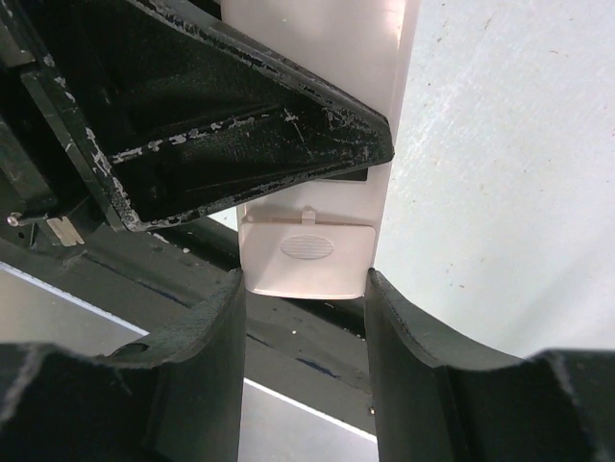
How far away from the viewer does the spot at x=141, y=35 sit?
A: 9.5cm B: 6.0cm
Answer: A
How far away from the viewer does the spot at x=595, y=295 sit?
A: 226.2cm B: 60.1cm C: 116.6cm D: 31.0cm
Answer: D
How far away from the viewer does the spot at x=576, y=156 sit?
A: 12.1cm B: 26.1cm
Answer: B
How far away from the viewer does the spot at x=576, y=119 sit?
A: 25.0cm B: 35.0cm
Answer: A
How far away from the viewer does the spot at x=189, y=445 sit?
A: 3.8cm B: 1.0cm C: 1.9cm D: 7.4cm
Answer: D
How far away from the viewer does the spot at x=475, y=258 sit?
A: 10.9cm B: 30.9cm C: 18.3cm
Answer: B
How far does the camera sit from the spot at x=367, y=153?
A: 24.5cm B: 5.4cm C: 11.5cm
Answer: C
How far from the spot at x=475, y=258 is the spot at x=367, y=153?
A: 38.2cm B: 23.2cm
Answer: B
